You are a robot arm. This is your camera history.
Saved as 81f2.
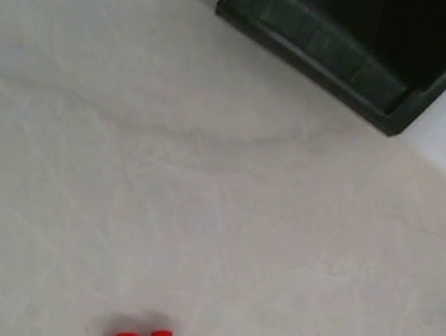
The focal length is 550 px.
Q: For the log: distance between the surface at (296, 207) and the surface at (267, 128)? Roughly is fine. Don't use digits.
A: Four centimetres.
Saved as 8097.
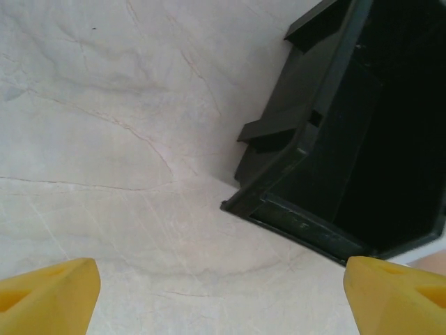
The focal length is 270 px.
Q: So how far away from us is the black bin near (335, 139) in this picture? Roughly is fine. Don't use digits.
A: Twenty-three centimetres.
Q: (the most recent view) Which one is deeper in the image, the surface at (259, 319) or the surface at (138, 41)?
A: The surface at (259, 319).
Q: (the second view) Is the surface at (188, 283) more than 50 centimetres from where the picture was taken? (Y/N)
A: N.
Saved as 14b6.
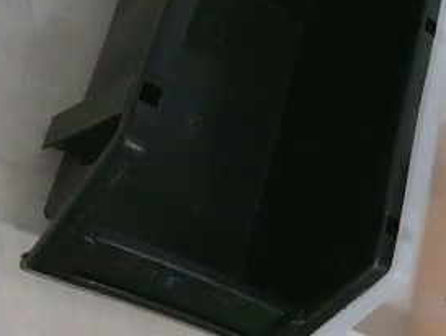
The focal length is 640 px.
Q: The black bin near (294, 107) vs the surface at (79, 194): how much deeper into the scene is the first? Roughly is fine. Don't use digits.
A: Twelve centimetres.
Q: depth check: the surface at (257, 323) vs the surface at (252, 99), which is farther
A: The surface at (252, 99).
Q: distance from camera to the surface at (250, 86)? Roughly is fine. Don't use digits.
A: Thirty-two centimetres.
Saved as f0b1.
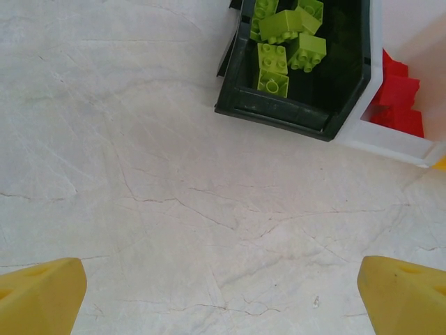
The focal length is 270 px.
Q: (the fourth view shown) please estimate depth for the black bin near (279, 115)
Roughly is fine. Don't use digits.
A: Twenty-five centimetres.
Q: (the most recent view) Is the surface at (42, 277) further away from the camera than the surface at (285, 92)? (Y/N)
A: N.
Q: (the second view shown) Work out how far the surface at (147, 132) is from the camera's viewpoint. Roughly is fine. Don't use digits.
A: Eighteen centimetres.
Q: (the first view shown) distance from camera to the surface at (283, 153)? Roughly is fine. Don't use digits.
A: Twenty-nine centimetres.
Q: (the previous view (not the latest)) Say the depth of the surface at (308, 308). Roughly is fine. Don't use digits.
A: Twenty-six centimetres.
